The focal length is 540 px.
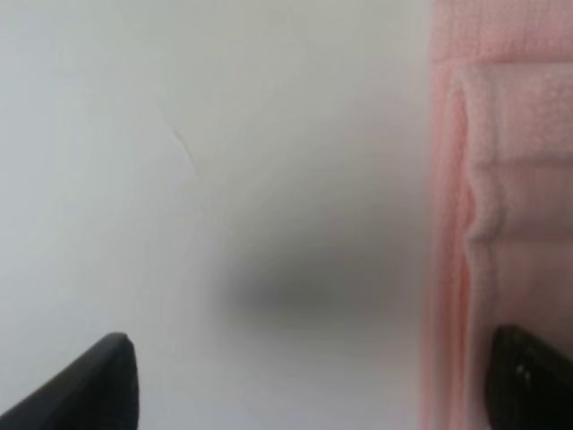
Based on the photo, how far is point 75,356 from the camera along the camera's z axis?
150 mm

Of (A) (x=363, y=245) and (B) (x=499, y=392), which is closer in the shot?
(B) (x=499, y=392)

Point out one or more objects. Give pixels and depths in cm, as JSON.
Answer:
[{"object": "pink towel", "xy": [501, 179], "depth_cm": 11.4}]

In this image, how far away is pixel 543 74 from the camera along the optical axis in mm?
110

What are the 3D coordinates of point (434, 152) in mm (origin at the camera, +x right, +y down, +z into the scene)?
(35, -14, 130)

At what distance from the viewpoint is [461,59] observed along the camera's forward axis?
4.80 inches

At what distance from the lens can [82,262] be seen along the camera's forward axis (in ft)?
0.467

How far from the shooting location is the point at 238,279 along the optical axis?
142mm

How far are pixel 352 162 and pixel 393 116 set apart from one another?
0.57 inches

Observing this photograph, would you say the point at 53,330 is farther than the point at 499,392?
Yes

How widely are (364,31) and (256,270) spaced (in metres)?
0.064

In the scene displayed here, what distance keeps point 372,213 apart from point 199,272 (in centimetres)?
4.7

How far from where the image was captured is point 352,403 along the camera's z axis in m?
0.151

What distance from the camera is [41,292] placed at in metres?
0.145

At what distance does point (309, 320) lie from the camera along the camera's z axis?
145mm

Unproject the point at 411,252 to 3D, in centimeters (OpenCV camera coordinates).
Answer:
(3.2, 1.0, 13.8)

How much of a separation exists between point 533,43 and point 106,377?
0.354 ft
